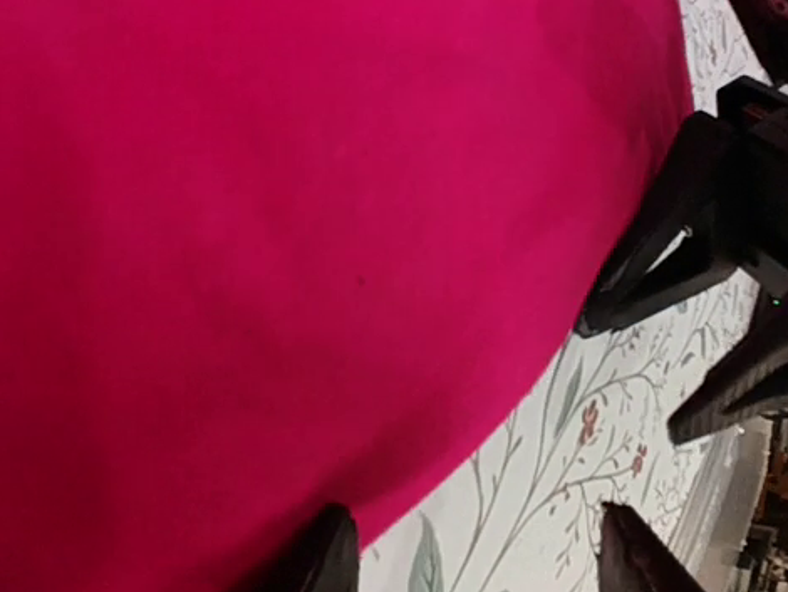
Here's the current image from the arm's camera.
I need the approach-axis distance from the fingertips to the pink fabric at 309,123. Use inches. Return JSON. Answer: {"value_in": 0.9}
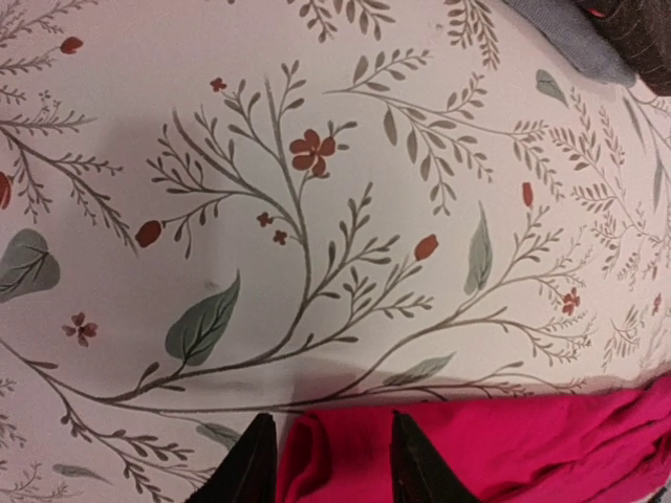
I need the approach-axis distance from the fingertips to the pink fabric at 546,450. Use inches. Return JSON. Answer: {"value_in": 0.9}
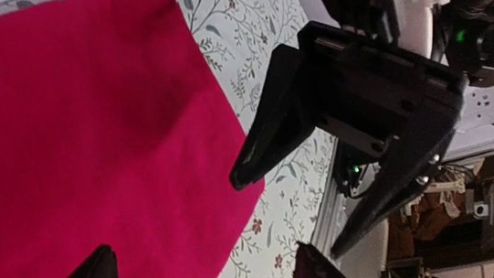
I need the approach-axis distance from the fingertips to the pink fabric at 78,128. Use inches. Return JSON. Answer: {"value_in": 3.2}
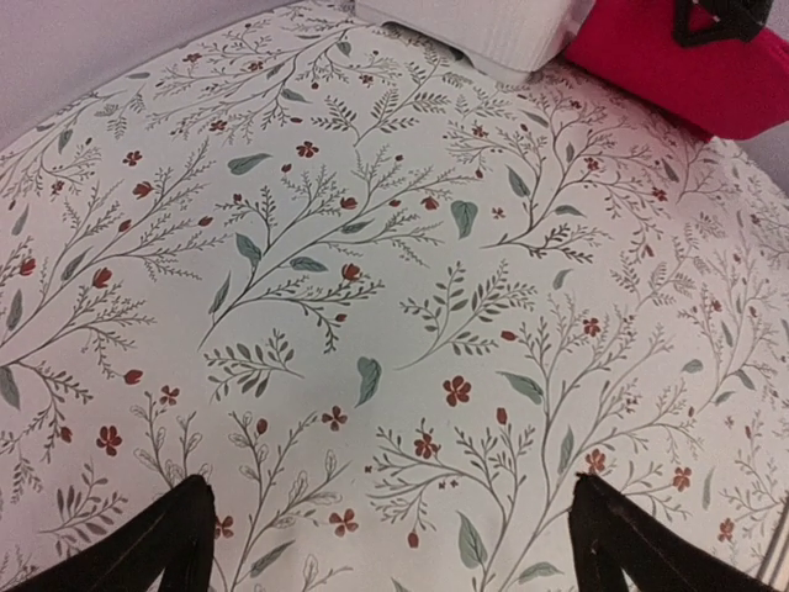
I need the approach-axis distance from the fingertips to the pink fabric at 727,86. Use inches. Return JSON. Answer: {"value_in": 10.8}
